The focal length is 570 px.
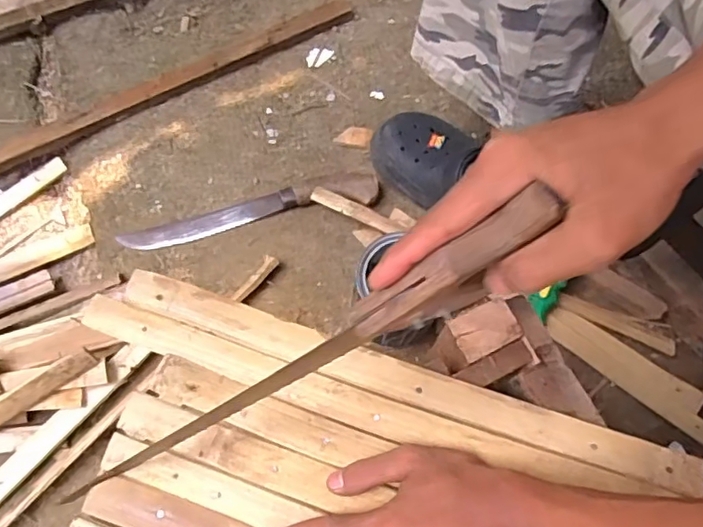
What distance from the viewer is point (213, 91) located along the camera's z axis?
0.87 m

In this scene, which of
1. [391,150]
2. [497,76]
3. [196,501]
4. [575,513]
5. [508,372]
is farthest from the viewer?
[391,150]

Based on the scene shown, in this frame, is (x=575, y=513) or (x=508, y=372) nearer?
(x=575, y=513)

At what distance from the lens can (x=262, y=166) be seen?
2.720 ft

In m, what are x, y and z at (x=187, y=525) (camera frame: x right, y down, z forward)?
(-0.116, 0.185, 0.388)

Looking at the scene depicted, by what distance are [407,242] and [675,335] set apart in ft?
2.04

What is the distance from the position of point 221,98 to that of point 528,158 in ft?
2.30

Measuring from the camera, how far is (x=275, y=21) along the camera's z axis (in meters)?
0.92

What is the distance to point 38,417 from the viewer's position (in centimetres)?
68.1

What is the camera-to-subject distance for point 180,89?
853 millimetres

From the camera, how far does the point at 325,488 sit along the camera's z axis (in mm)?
399

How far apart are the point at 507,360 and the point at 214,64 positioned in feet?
2.10

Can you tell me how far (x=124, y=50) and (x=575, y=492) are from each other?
876 mm

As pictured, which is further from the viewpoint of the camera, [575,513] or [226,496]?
[226,496]

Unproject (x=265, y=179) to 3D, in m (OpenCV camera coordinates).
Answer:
(-0.123, -0.117, 0.819)

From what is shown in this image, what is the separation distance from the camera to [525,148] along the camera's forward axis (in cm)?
25.6

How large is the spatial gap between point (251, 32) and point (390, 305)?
73.8 centimetres

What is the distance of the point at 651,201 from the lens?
0.821ft

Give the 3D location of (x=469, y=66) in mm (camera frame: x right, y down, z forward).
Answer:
(124, -208, 635)

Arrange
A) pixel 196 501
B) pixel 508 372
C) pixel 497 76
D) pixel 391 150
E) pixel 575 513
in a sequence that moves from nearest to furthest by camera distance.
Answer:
pixel 575 513, pixel 196 501, pixel 508 372, pixel 497 76, pixel 391 150

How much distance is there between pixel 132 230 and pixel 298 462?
501mm

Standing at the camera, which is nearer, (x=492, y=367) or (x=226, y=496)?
(x=226, y=496)

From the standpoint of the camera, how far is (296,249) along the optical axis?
2.572 ft
